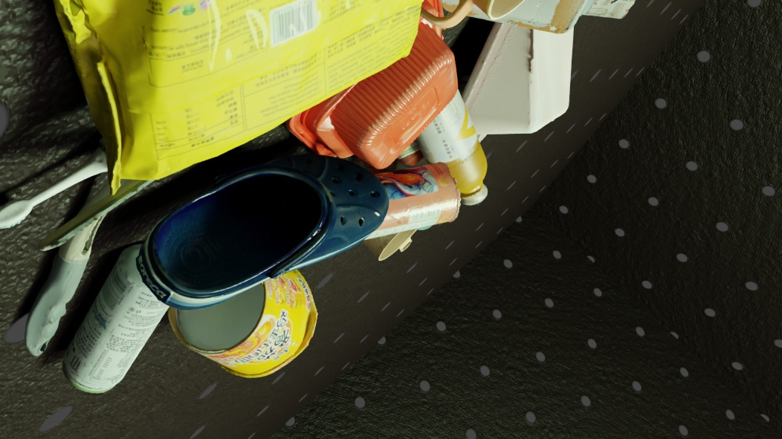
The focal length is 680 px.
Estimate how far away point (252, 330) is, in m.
0.67
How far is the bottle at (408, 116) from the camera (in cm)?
86.4
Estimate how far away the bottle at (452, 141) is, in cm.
79.9
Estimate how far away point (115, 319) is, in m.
0.58
